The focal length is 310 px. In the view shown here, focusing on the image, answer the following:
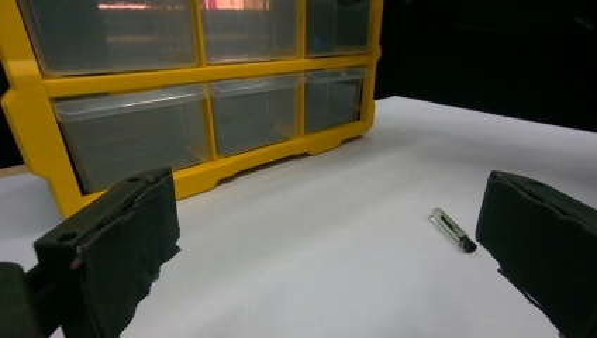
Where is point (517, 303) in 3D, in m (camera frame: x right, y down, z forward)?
(0.136, 0.084, 0.189)

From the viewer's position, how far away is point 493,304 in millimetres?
188

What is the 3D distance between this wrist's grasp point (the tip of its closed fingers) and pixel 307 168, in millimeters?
254

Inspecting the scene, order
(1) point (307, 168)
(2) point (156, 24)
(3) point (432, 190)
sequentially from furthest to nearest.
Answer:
(1) point (307, 168)
(3) point (432, 190)
(2) point (156, 24)

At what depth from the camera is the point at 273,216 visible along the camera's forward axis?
0.275 m

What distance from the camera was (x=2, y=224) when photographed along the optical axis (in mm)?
259

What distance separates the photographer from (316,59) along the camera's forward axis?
0.362 metres

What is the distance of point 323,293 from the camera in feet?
0.640

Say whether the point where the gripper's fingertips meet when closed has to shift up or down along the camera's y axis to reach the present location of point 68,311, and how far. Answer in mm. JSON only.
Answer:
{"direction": "down", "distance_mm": 21}

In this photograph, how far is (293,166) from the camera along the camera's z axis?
372 mm

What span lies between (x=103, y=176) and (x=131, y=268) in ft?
0.754

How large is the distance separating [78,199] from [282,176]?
0.625 feet

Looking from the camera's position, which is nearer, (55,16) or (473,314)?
(473,314)

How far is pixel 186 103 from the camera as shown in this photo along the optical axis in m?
0.284

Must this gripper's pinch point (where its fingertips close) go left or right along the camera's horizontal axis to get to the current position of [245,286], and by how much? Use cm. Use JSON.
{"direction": "left", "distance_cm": 4.4}

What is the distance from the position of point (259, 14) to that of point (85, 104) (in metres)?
0.179

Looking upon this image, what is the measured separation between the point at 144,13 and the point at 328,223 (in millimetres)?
227

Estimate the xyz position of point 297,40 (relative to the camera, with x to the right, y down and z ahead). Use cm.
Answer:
(-0.1, -14.5, 34.4)

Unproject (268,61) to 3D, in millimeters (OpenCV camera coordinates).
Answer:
(-32, -115, 326)

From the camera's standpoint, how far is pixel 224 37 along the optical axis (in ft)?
0.949

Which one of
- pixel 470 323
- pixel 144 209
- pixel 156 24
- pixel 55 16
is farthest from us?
pixel 156 24

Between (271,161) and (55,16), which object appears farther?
(271,161)

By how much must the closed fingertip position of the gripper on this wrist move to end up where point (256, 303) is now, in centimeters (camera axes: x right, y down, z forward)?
(-3.5, 7.5, 7.4)

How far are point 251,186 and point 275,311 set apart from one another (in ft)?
0.528

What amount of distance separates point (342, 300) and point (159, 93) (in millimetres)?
218

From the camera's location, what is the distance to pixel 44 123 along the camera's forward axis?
0.214m

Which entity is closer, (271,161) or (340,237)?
(340,237)
